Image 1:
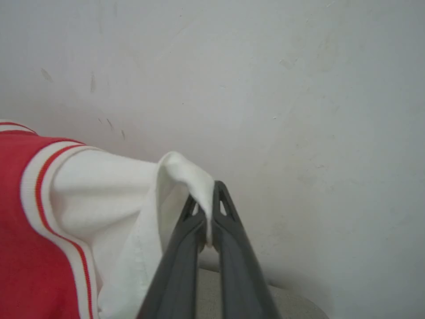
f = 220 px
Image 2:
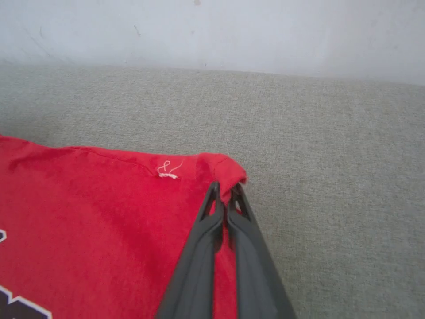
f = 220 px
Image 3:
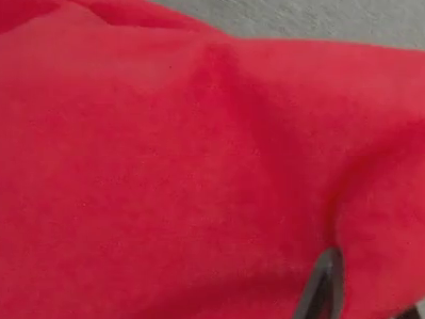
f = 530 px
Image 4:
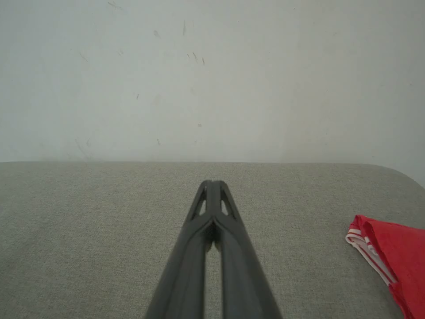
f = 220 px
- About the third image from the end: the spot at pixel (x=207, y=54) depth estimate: 42 centimetres
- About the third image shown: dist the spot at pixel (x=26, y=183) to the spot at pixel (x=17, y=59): 3 centimetres
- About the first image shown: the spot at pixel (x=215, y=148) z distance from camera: 29 centimetres
